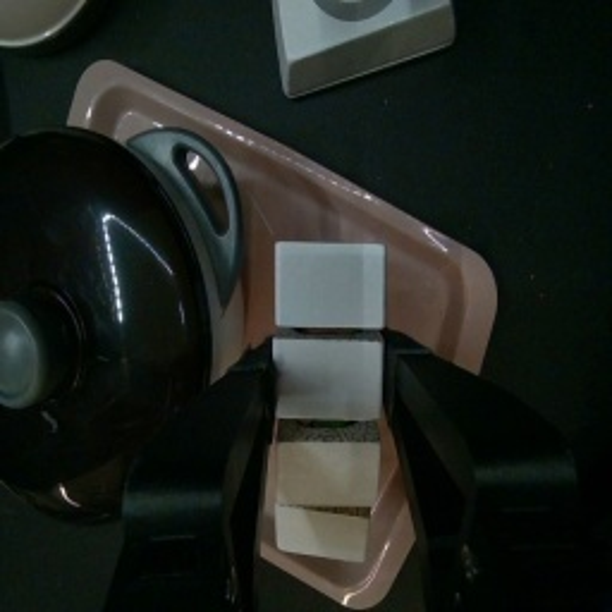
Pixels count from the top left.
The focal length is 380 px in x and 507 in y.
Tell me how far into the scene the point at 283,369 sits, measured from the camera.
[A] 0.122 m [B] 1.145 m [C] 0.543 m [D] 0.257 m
A
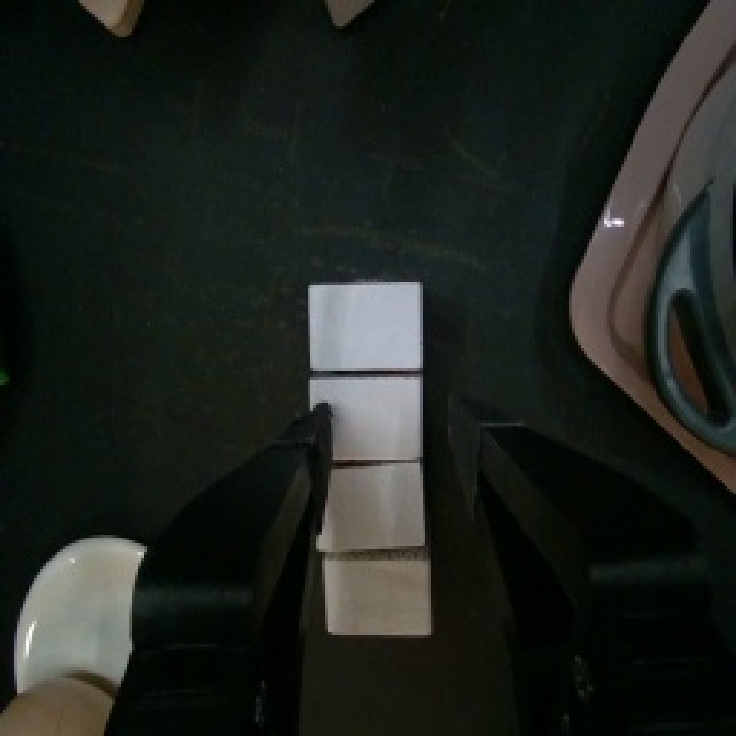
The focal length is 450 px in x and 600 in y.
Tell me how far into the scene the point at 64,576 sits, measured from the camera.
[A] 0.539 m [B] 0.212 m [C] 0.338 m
B
